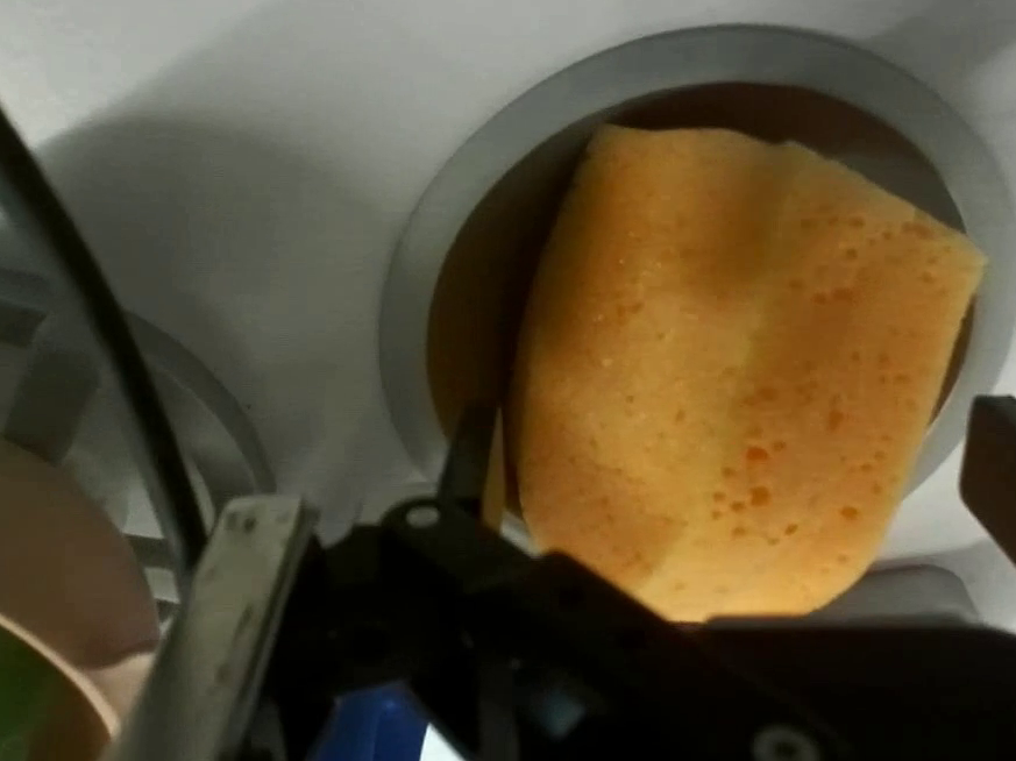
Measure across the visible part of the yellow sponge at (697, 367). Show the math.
True span: about 9.7 cm
Edges: (528, 299), (917, 456)
Span in pixels = sqrt((917 - 528)^2 + (456 - 299)^2) = 419 px
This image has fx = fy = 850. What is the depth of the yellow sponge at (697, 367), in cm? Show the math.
Distance from the camera = focal length * true span / span in pixels = 850 * 9.7 / 419 = 19.7 cm
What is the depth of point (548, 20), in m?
0.179
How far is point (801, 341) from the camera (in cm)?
17.9
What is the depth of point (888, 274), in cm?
17.8
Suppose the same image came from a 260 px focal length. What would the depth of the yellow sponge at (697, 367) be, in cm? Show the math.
Distance from the camera = focal length * true span / span in pixels = 260 * 9.7 / 419 = 6.0 cm
